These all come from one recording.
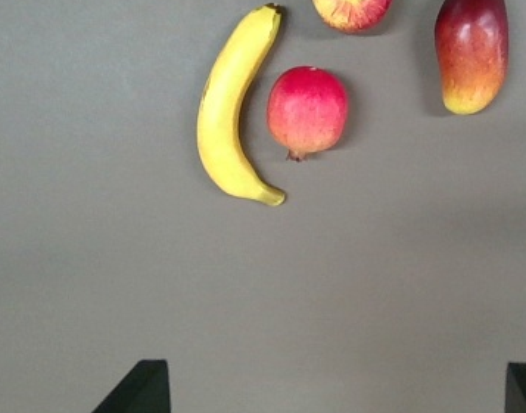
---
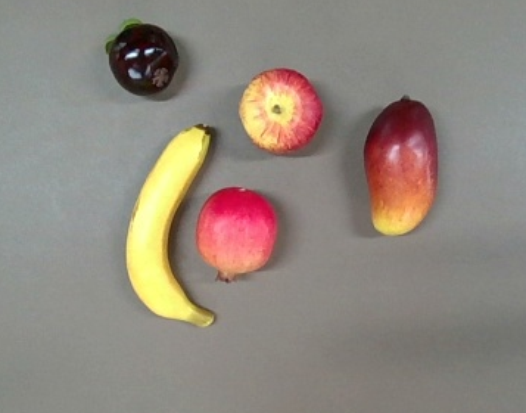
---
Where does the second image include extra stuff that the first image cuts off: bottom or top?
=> Top
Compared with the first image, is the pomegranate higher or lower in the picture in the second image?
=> Lower
